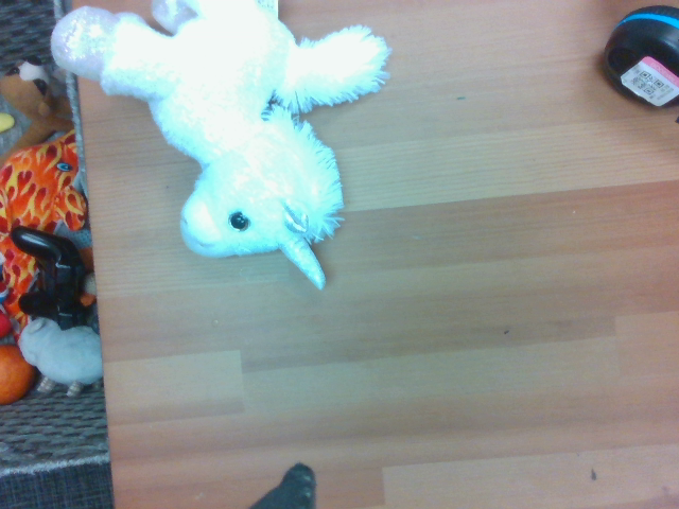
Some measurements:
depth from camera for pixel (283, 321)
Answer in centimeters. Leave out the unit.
42.9

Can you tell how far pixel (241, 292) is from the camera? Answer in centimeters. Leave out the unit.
43.0

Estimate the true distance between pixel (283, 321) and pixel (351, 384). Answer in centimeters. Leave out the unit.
6.1

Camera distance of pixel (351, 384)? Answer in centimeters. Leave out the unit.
42.7

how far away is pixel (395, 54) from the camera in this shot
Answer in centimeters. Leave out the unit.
43.5

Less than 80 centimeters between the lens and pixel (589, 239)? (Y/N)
Y

